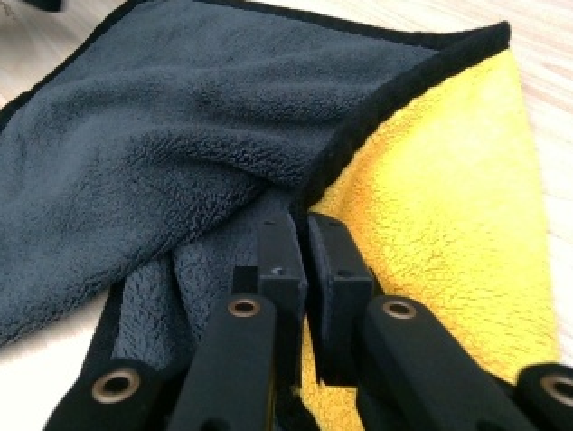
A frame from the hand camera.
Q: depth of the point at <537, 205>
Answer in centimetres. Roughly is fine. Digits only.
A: 13
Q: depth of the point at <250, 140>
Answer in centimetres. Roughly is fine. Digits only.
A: 15
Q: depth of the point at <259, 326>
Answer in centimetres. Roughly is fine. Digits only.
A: 6
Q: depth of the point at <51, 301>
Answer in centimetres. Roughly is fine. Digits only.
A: 14
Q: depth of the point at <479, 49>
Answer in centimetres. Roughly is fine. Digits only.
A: 18
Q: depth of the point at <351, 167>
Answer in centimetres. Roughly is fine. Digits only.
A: 14
